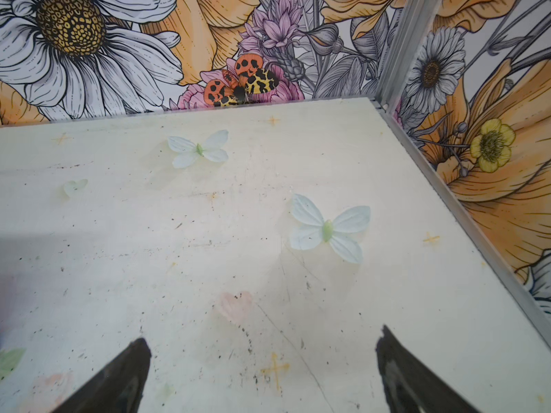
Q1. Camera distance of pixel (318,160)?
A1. Roughly 36.7 centimetres.

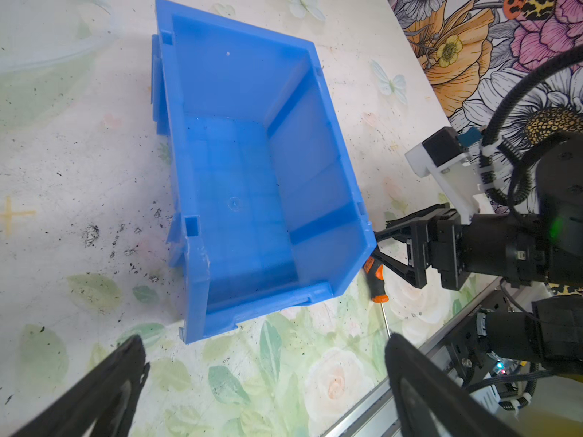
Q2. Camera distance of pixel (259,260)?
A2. Roughly 27.6 centimetres.

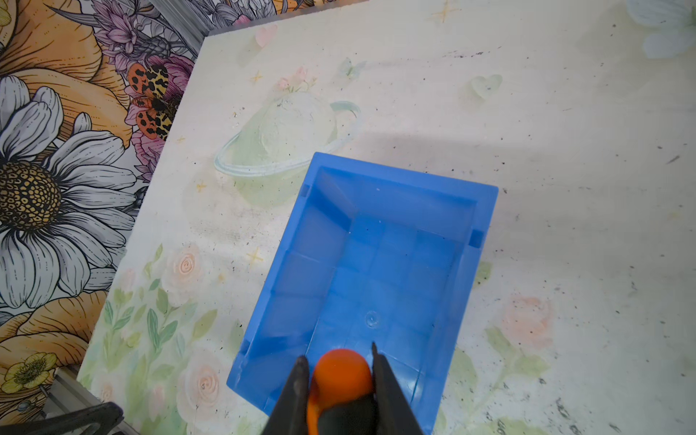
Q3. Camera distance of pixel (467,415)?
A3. Roughly 22.9 centimetres.

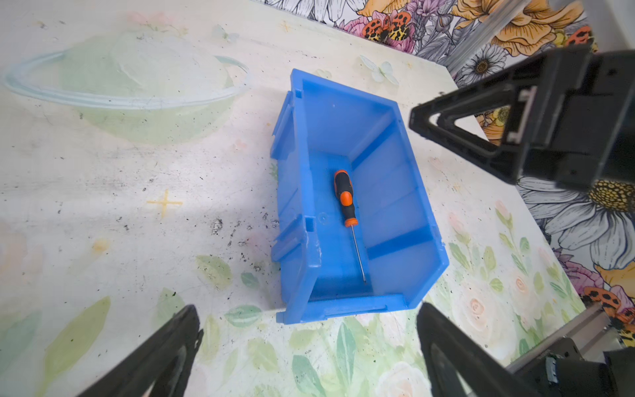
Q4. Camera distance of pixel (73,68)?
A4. Roughly 26.7 centimetres.

